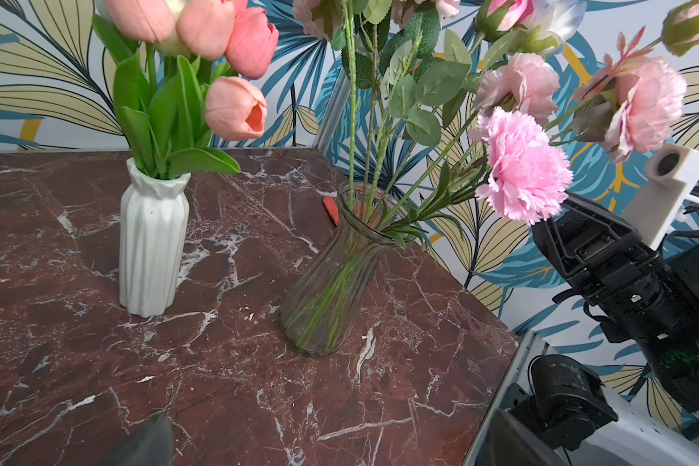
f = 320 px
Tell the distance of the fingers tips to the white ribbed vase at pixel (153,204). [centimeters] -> Estimated at 27.5 centimeters.
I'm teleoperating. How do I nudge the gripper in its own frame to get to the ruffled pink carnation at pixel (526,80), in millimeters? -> It's 177 millimeters to the right, 82 millimeters up and 253 millimeters forward in the gripper's frame.
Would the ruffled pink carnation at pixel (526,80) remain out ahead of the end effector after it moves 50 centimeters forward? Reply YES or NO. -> NO
